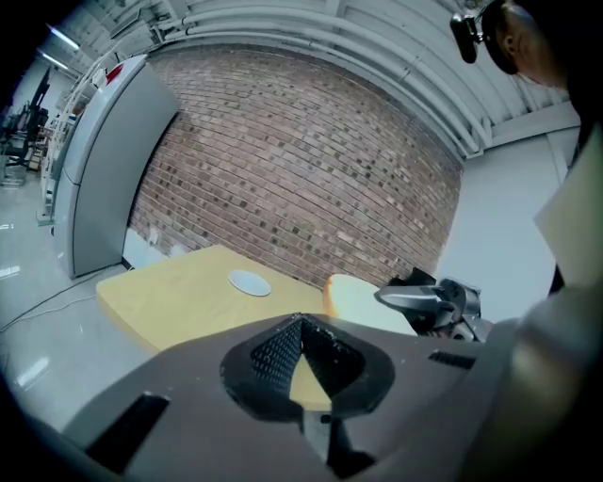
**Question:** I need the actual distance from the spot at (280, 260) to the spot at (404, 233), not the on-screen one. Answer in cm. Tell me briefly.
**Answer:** approx 101.2 cm

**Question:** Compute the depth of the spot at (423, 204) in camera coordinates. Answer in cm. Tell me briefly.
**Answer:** Roughly 101.2 cm.

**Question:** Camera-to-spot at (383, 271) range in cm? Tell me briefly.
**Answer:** 103.7 cm.

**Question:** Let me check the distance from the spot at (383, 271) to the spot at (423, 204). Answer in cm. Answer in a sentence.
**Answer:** That's roughly 70.5 cm.

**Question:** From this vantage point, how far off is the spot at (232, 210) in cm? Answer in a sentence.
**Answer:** The camera is 90.3 cm from the spot at (232, 210).

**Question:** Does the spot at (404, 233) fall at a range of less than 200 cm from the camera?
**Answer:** yep

